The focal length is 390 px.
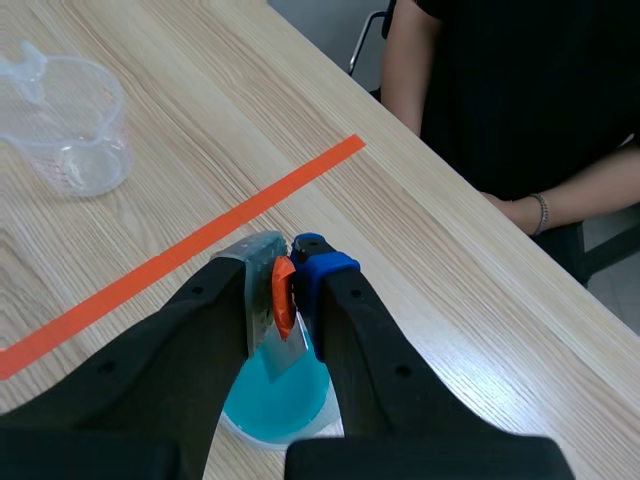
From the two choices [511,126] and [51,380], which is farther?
[511,126]

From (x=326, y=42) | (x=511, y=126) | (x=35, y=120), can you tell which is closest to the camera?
(x=35, y=120)

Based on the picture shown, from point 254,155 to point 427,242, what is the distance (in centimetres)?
20.3

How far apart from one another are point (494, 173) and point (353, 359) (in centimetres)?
59.6

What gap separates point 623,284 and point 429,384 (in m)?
1.757

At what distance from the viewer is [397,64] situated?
62.8cm

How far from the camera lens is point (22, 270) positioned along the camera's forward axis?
12.42 inches

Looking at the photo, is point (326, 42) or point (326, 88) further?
point (326, 42)

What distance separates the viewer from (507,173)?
0.598 metres

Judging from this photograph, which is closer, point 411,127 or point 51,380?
point 51,380

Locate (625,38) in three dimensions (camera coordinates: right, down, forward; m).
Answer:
(0.349, -0.232, 0.450)

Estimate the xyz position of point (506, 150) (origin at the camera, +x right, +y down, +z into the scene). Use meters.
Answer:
(0.267, -0.130, 0.576)

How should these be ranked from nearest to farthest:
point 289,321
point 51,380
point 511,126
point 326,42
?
1. point 289,321
2. point 51,380
3. point 511,126
4. point 326,42

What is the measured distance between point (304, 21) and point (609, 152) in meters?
0.650

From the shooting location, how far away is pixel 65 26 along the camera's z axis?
44.3 cm

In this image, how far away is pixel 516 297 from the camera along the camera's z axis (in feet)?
1.302

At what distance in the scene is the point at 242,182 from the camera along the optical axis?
0.396 meters

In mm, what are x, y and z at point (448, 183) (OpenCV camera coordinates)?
(141, -63, 449)

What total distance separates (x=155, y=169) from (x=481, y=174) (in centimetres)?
46.7

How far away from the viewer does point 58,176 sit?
31.6 cm

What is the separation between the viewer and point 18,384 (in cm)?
28.0

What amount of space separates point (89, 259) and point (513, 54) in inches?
21.71

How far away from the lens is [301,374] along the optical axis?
0.306 m
